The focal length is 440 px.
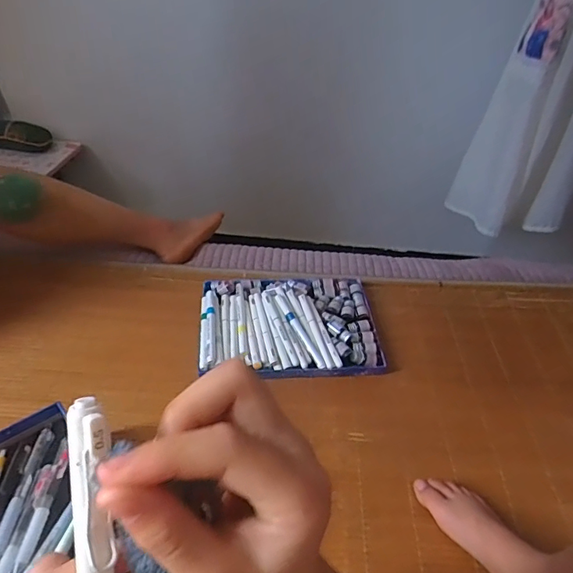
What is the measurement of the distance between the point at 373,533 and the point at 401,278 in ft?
1.427

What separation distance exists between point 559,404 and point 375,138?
1008mm

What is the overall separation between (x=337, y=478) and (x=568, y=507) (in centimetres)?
26.1

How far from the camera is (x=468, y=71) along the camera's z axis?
44.35 inches

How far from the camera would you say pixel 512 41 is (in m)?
1.012

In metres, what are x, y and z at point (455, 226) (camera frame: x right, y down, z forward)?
(0.441, -0.156, 1.146)

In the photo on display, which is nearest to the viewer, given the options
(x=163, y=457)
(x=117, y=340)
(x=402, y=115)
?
(x=163, y=457)

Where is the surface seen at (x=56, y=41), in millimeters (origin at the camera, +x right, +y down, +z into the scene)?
(-694, -739, 1322)

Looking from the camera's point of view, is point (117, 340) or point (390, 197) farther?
point (390, 197)

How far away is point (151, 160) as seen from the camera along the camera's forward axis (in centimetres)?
154.1

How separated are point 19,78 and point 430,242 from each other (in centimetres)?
131.3

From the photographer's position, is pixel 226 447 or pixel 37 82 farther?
pixel 37 82

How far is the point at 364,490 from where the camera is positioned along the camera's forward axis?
1.717 feet

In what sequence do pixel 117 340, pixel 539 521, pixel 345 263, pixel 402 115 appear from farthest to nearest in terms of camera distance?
1. pixel 402 115
2. pixel 345 263
3. pixel 117 340
4. pixel 539 521

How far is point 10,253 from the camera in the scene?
0.801 m

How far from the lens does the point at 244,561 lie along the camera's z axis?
13.8 centimetres

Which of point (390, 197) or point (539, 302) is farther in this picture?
point (390, 197)

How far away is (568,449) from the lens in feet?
1.773

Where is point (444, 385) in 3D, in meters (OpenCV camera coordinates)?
(0.224, 0.140, 0.622)

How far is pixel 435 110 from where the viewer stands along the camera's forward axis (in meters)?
1.221

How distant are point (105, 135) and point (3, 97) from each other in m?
0.296

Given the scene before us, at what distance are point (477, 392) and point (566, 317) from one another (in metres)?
0.220

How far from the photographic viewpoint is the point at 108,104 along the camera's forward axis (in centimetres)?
144.4
